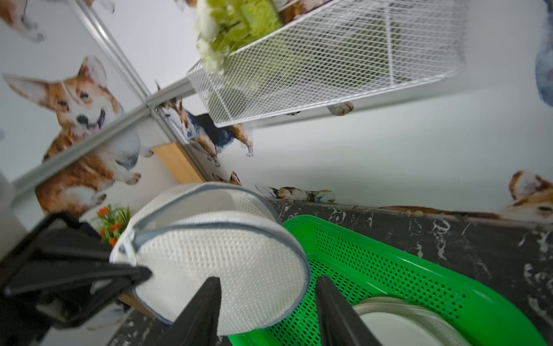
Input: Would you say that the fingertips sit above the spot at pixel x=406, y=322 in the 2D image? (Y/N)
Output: Y
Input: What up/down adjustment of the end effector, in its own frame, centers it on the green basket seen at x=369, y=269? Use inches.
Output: Down: 8.9 inches
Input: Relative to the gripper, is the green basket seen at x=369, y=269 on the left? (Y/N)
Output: N
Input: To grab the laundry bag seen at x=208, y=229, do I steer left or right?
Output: Left
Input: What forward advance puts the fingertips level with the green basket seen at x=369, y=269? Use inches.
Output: Around 7.7 inches
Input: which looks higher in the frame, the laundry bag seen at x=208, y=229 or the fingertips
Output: The laundry bag seen at x=208, y=229
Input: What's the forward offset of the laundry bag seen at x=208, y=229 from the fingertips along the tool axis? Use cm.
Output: Around 4.6 centimeters
